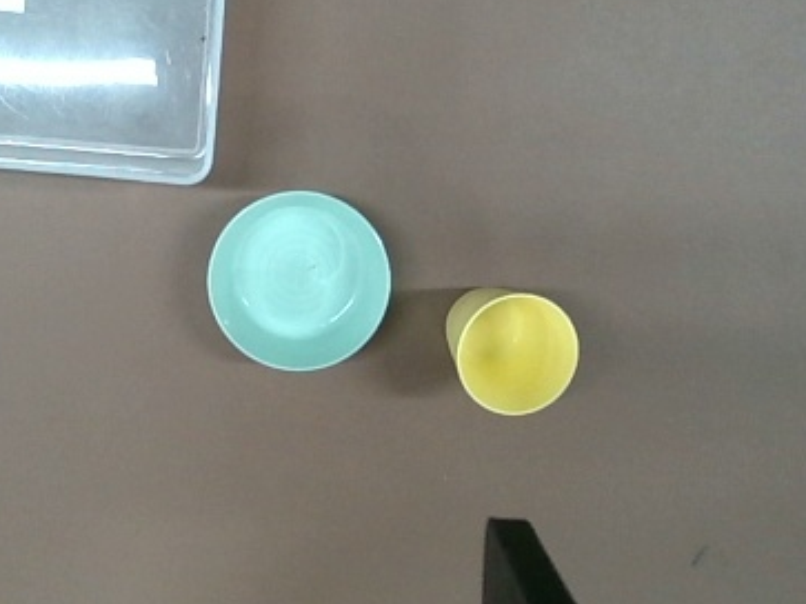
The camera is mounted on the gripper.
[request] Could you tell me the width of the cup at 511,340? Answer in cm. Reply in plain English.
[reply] Roughly 8.0 cm.
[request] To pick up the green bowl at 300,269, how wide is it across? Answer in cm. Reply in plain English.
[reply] Looks like 12.4 cm.
